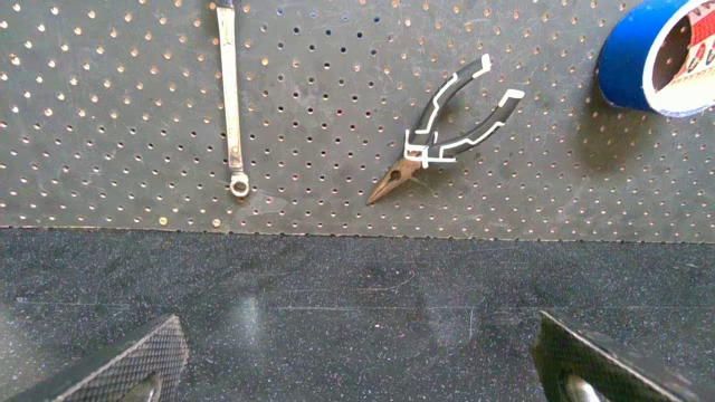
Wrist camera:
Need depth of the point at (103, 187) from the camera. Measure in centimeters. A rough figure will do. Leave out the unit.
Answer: 34
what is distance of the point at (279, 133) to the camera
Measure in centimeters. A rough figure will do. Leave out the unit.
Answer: 33
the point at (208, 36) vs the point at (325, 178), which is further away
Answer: point at (325, 178)
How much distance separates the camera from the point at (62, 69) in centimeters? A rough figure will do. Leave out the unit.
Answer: 29
